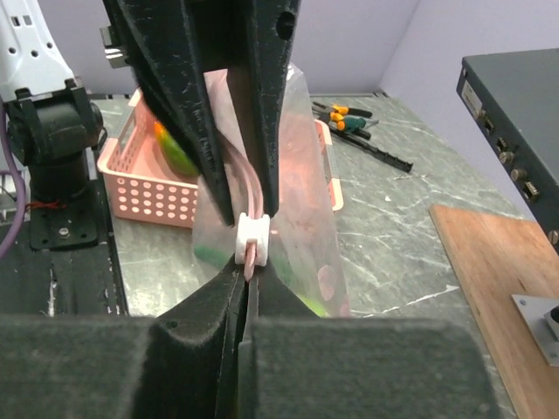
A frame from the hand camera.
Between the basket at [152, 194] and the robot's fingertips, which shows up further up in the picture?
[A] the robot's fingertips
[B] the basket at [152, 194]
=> B
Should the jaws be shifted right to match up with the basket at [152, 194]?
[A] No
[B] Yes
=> A
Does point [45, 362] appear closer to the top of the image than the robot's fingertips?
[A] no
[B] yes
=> A
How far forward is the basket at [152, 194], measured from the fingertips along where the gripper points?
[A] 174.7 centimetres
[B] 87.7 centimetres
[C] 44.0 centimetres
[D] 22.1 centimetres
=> D
